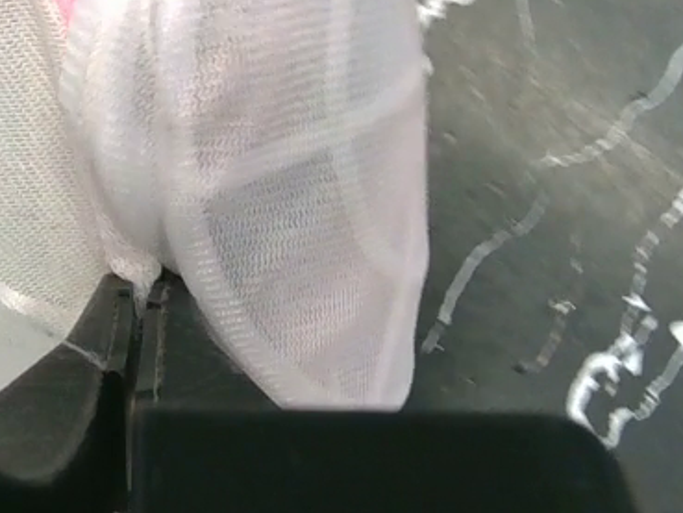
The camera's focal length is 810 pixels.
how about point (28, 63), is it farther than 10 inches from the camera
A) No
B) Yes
A
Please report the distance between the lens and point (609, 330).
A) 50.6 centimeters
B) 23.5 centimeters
B
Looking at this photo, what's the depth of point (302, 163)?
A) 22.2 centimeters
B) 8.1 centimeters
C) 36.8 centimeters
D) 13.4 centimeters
D
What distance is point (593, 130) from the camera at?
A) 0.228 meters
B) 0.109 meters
A
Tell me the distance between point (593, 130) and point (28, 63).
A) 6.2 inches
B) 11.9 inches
A
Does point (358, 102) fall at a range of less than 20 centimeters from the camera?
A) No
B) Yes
B
